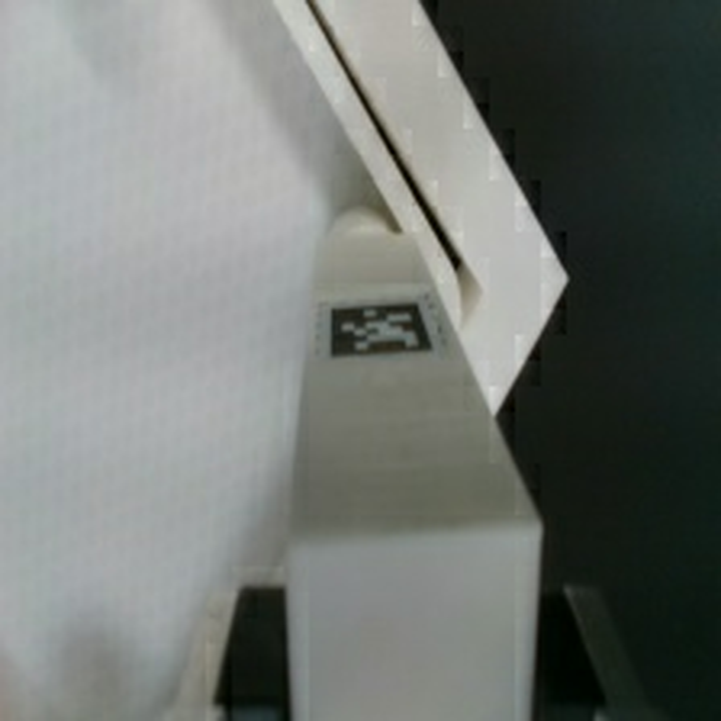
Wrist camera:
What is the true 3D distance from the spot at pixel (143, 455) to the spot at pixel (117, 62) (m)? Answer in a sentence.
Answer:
The direct distance between the spot at pixel (143, 455) and the spot at pixel (117, 62) works out to 0.079 meters.
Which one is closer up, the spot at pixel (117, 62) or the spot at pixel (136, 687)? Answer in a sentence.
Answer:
Comparing how far the spot at pixel (117, 62) and the spot at pixel (136, 687) are from the camera, the nearer is the spot at pixel (117, 62).
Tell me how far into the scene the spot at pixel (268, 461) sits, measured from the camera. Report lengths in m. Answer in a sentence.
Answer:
From the viewpoint of this photo, the spot at pixel (268, 461) is 0.196 meters away.
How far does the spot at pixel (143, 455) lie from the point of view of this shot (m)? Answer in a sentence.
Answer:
Looking through the camera, the spot at pixel (143, 455) is about 0.191 meters away.
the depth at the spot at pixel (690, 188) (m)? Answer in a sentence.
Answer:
The camera is separated from the spot at pixel (690, 188) by 0.192 meters.
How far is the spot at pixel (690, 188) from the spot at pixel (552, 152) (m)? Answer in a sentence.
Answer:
The segment joining the spot at pixel (690, 188) and the spot at pixel (552, 152) has a length of 0.055 meters.
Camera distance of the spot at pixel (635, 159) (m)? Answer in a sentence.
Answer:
The spot at pixel (635, 159) is at a depth of 0.189 meters.
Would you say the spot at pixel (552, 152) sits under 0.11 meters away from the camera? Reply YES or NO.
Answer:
NO
